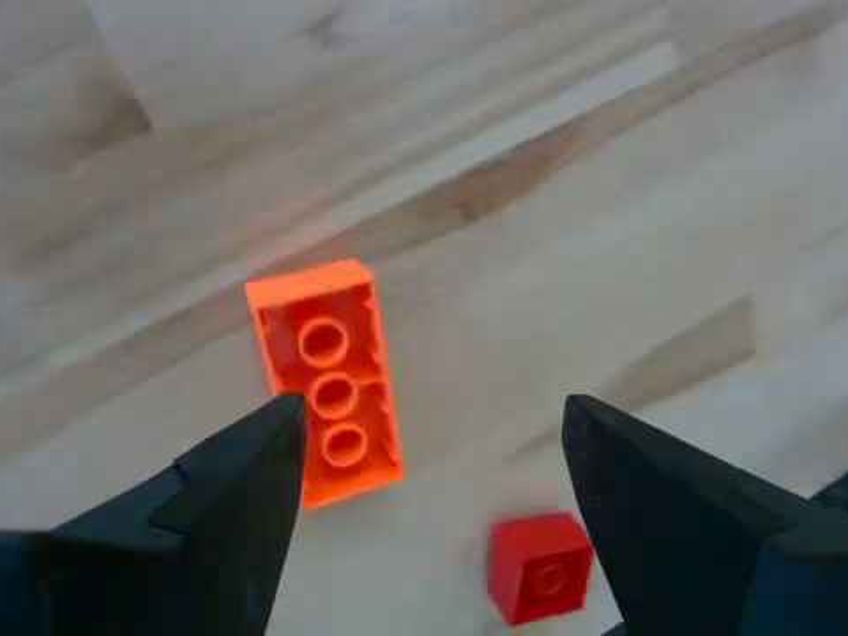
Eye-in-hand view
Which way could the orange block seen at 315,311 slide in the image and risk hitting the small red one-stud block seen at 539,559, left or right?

right

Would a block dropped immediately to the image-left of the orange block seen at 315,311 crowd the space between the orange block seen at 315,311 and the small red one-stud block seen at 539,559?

no

